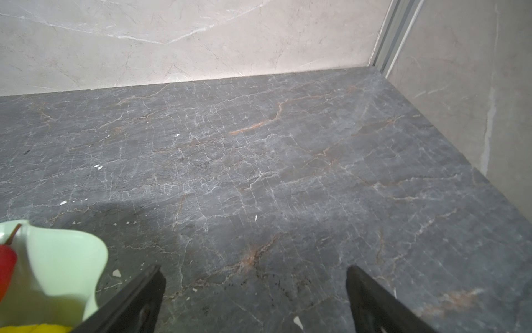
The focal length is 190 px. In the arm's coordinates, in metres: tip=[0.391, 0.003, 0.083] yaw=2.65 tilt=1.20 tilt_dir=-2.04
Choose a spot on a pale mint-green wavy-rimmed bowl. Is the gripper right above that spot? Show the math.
Pale mint-green wavy-rimmed bowl: at (61, 261)
Going straight down, the gripper lands at: (259, 300)
Error right in the picture ≈ -0.136 m
Error up in the picture ≈ 0.016 m
Picture right, in the arm's axes = (cos(yaw), sin(yaw)) = (cos(2.65), sin(2.65)) = (-0.882, 0.472)
Picture up, in the arm's axes = (-sin(yaw), cos(yaw)) = (-0.472, -0.882)
Move = error right × picture right + error up × picture up = -0.136 × (-0.882, 0.472) + 0.016 × (-0.472, -0.882) = (0.112, -0.078) m
Target = tip + move = (0.391, 0.003) + (0.112, -0.078) = (0.503, -0.075) m
Distance to move = √(0.112² + (-0.078)²) = 0.136 m
Lined up (within 0.02 m)? 0.136 ≥ 0.02, so no
